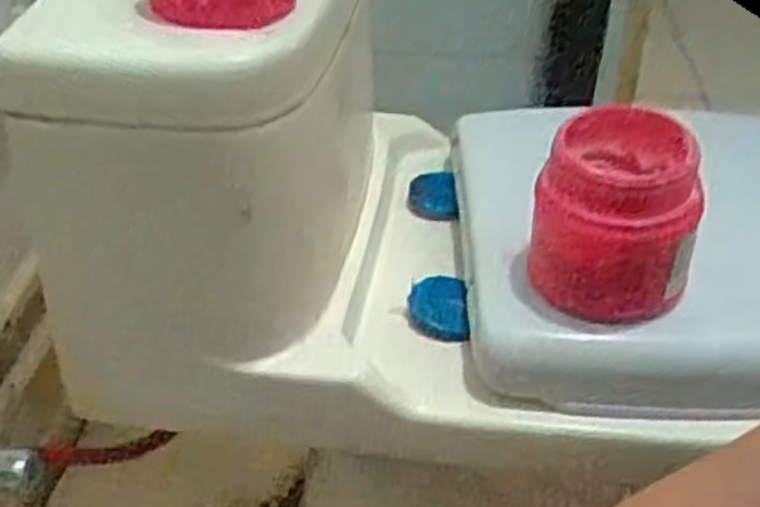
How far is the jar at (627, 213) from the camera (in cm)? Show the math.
Edges: (616, 103), (616, 323)
True size ≈ 14.0 cm
Size in the image = 323 − 103 = 220 px
Focal length ≈ 930 px
Depth = focal length × true size ÷ size in the image = 930 × 14.0 ÷ 220 = 59.2 cm
